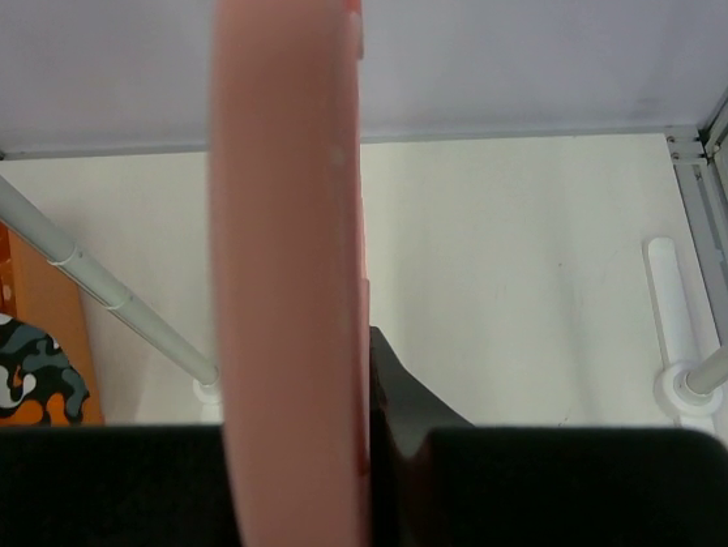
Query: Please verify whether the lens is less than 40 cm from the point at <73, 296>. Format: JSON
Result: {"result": false}
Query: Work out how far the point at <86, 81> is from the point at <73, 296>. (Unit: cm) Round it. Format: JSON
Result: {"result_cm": 32}
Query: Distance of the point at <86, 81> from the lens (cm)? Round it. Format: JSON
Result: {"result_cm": 74}
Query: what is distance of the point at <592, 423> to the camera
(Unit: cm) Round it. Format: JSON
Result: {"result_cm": 54}
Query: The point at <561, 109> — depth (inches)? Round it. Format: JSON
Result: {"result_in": 29}
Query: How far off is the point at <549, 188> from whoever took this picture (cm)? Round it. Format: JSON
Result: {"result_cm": 69}
